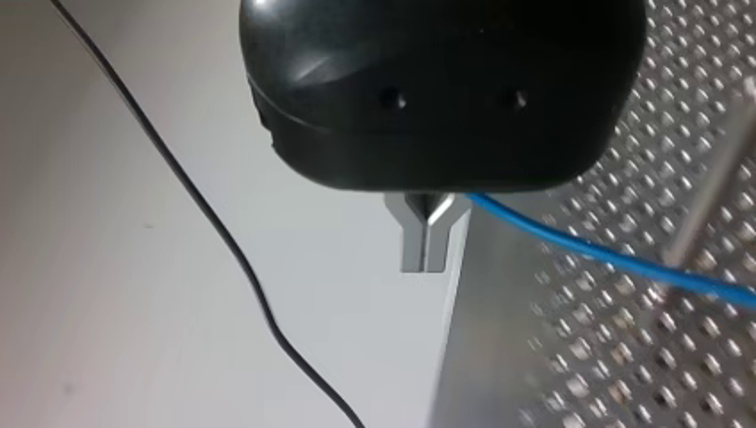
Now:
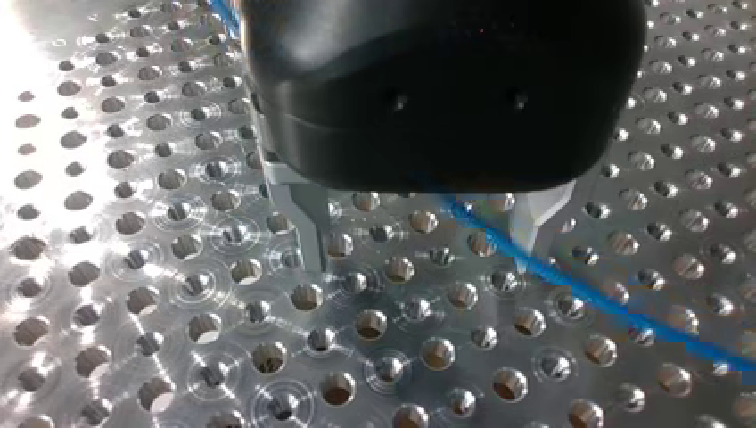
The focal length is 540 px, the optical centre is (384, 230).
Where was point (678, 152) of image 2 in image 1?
out of view
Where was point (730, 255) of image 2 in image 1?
out of view
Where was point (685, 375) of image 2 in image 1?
out of view
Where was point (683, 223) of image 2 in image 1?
out of view
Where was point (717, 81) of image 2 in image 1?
out of view
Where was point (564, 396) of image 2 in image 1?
out of view
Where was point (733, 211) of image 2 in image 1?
out of view
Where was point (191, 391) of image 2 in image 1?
out of view
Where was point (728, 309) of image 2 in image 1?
out of view
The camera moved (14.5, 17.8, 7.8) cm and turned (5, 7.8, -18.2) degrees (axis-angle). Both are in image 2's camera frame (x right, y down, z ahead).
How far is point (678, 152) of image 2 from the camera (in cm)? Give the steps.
Match in image 1: out of view, so can't triangulate
Depth ≈ 19.9 cm
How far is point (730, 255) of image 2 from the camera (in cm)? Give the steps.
Match in image 1: out of view, so can't triangulate
Depth ≈ 17.2 cm
